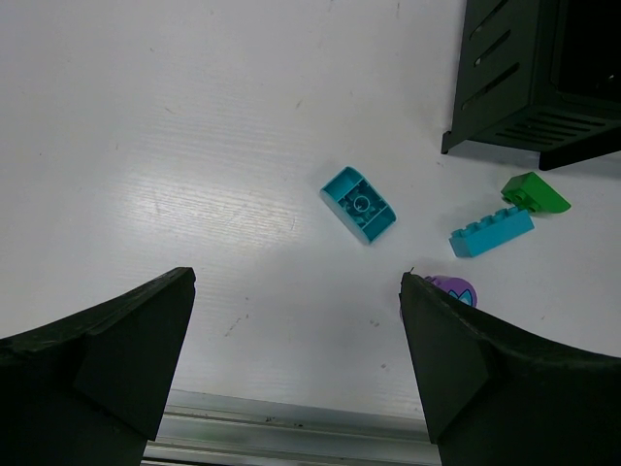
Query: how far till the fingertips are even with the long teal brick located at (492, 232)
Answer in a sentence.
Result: The long teal brick located at (492, 232) is 13.2 cm ahead.
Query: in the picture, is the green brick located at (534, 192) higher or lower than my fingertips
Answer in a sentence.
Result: In the picture, the green brick located at (534, 192) appears higher than the fingertips.
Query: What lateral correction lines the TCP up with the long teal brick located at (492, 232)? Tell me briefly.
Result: Probably 16.3 cm to the right.
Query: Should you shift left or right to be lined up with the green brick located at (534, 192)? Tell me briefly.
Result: Right for the green brick located at (534, 192).
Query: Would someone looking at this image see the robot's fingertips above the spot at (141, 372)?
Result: Yes.
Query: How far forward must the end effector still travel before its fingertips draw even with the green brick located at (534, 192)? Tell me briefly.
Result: Estimated 16.1 cm.
